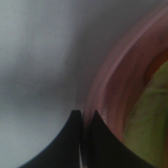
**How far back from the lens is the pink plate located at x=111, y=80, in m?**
It's 0.128 m away.

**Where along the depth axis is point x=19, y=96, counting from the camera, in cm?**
13.0 cm from the camera.

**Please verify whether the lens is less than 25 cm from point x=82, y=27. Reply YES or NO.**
YES

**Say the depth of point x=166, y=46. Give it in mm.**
The depth is 123 mm.

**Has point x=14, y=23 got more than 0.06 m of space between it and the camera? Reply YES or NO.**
YES

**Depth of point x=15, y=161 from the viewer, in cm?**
15.0 cm.

